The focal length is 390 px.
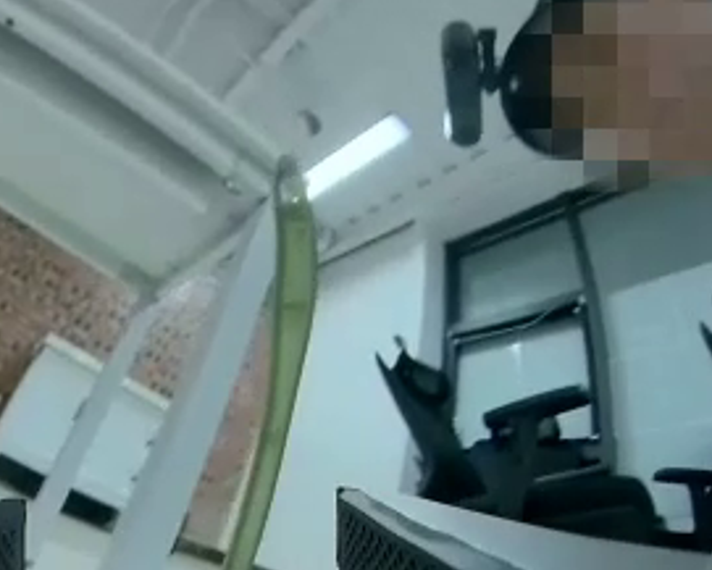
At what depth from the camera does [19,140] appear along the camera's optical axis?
0.473 meters

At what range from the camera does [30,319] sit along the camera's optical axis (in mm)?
1851

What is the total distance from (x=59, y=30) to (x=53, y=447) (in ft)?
6.181

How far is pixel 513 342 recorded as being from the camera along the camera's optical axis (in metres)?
2.614

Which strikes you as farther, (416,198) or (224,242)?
(416,198)

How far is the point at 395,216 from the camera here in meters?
3.413

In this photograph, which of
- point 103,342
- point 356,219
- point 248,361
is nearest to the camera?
point 103,342

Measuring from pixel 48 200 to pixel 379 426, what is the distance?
7.286ft

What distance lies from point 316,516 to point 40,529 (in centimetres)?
202.0

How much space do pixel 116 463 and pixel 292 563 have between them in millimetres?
1241

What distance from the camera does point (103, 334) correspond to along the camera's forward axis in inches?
87.87

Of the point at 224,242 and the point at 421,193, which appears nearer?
the point at 224,242

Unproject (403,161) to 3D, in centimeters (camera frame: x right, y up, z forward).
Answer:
(38.5, 93.1, 315.7)

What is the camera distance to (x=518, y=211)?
10.101 ft

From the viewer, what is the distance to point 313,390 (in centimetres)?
299.3

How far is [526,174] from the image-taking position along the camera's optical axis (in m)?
2.840

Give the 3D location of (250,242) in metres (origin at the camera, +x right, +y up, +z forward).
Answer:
(-0.144, 0.061, 0.554)

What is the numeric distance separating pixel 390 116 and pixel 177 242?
1.941 meters

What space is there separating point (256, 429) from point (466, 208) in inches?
91.68

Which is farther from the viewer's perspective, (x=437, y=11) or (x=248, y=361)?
(x=248, y=361)

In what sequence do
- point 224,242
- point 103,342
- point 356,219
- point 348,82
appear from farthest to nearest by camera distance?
point 356,219
point 348,82
point 103,342
point 224,242

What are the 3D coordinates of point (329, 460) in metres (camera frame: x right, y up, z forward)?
(-0.116, -1.130, 2.509)

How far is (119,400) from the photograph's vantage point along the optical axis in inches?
70.59
